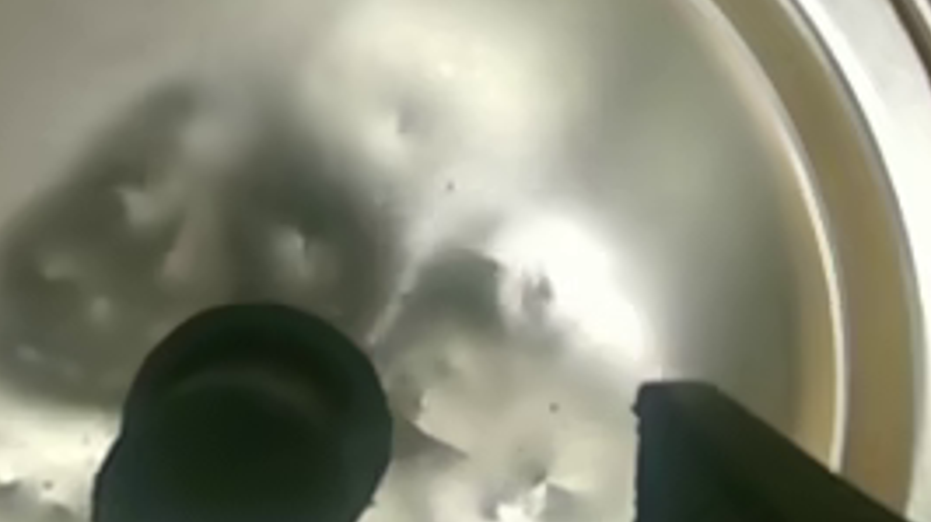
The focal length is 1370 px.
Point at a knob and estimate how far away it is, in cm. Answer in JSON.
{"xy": [243, 450], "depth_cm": 12.0}
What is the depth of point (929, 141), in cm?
14.8
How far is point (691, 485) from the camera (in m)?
0.105
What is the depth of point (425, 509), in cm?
14.7
